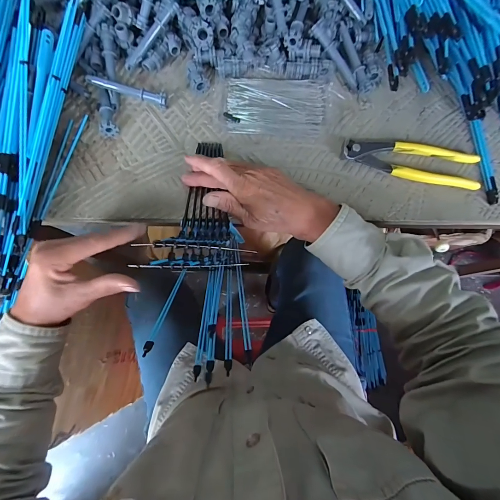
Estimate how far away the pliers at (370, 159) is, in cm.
35.8
